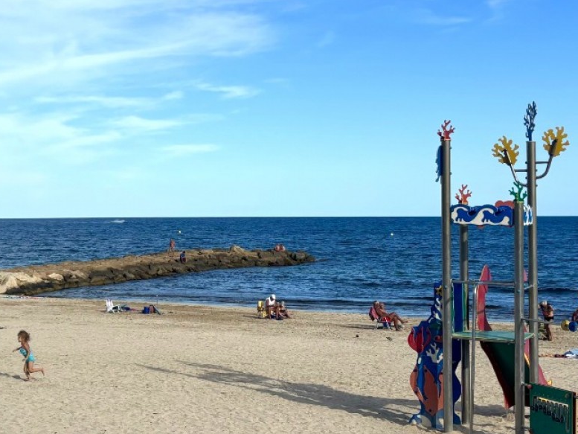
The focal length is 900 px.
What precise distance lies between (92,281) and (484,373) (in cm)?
3686

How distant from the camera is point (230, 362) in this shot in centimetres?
1956

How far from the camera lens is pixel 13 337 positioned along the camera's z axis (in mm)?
23016

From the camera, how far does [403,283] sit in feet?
172

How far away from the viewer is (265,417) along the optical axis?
14.1 meters

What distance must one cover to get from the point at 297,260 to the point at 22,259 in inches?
918

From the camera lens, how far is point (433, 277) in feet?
195

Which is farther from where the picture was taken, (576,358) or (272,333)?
(272,333)

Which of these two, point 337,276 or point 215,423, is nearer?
point 215,423

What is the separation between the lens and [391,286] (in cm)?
5133

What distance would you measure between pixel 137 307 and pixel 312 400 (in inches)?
779

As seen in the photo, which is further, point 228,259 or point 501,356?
point 228,259

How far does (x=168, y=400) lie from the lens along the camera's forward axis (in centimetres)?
1503

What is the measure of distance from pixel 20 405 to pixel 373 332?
51.1 feet

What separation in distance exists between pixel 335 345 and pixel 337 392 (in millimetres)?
7188

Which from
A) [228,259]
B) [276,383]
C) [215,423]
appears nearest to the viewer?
[215,423]

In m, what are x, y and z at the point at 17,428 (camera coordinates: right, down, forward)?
(-3.87, 3.01, 12.71)

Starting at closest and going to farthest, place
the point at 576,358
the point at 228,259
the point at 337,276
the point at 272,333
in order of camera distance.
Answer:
1. the point at 576,358
2. the point at 272,333
3. the point at 337,276
4. the point at 228,259

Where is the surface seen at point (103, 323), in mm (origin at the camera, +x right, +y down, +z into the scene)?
(-5840, 3338, 28017)

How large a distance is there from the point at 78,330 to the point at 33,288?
23.0 meters

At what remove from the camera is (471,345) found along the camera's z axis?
13.7 metres

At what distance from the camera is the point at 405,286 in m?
50.6

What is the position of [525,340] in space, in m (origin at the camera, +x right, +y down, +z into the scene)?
(3.59, 1.88, 14.62)
